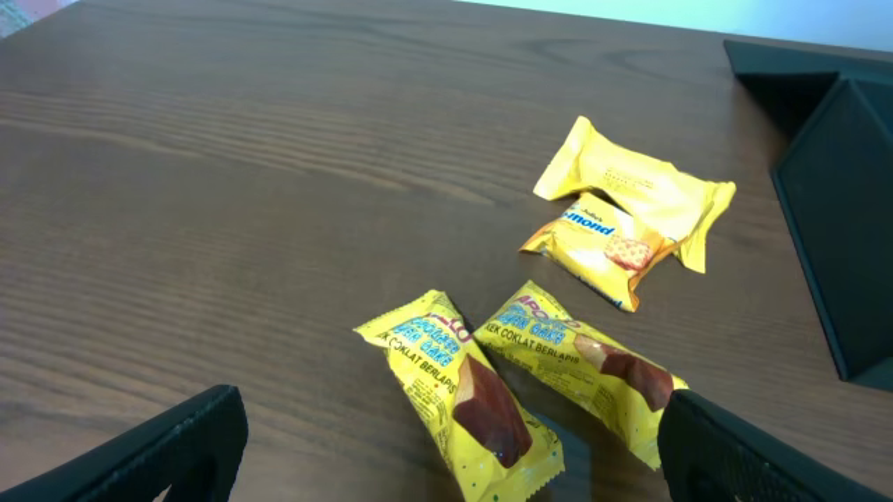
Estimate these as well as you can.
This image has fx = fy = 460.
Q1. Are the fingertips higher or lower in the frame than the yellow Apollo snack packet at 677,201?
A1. lower

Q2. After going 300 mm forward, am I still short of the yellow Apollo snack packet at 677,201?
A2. nope

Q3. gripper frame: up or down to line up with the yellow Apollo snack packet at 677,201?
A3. down

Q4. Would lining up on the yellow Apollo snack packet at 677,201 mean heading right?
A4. yep

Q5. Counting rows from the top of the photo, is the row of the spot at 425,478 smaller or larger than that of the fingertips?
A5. larger

